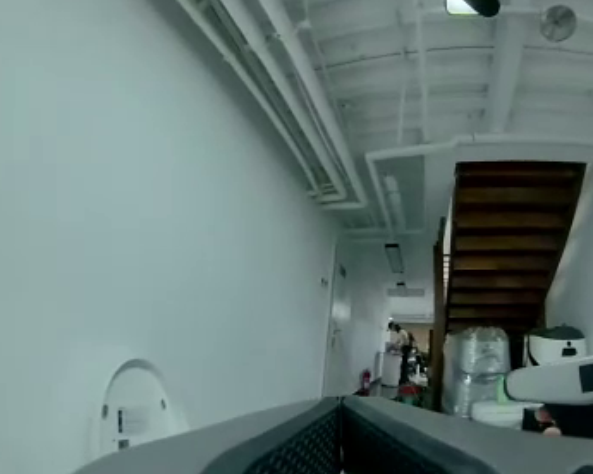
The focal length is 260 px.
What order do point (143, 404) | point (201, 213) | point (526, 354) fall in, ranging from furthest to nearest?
point (526, 354) → point (201, 213) → point (143, 404)

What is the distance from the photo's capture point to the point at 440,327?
3.000 meters

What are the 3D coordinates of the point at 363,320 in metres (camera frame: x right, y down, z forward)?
(1.095, 1.375, 4.018)

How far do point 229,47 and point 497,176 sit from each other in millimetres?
2377

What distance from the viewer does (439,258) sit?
3.345m

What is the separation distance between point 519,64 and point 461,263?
2100 millimetres

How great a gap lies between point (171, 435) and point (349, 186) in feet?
7.841

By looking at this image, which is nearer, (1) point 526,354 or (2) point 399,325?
(1) point 526,354

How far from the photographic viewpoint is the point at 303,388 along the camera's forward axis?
2141 mm

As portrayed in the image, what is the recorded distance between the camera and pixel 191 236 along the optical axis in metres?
1.290

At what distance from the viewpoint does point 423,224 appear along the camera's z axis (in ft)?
10.383

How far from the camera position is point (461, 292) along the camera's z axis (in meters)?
2.824

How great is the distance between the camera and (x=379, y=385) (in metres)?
3.835

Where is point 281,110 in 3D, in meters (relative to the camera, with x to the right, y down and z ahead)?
(-0.124, -0.907, 1.809)

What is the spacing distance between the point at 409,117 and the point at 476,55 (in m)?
0.720

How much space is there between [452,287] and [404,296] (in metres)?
1.154

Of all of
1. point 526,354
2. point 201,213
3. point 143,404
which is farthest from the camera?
point 526,354

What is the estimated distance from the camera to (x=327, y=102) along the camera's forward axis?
5.351 ft

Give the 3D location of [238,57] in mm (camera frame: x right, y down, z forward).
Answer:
(-363, -1059, 1405)

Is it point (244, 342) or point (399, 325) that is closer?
point (244, 342)

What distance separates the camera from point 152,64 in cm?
109.3

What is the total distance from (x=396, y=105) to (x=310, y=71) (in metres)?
0.865
